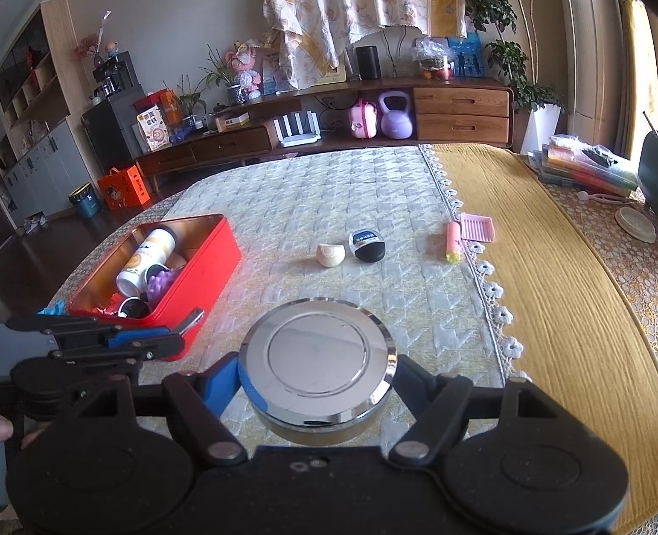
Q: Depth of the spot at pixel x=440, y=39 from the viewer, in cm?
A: 134.0cm
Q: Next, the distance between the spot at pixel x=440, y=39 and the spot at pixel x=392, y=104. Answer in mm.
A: 505mm
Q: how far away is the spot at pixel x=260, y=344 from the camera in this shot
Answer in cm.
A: 11.5cm
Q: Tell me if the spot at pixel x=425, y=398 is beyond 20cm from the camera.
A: no
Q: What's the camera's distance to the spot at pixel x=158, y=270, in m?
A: 0.362m
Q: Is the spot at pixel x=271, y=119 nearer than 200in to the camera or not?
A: yes
